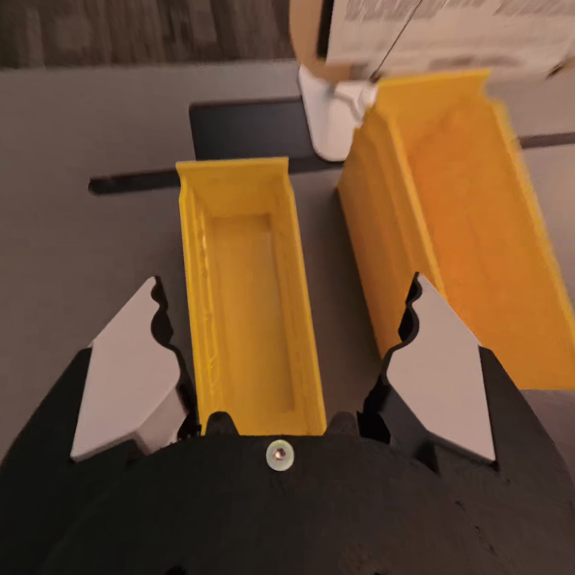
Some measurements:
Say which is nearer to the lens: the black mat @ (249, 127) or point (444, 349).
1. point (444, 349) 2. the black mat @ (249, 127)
1
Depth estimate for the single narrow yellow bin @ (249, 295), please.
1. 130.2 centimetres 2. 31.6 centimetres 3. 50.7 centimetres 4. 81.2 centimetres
2
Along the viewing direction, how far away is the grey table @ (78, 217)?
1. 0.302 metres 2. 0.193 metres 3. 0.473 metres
1
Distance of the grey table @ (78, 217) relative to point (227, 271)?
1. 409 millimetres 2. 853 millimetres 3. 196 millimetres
3
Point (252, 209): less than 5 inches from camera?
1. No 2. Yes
1
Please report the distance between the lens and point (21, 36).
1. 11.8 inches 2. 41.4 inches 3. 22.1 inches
2
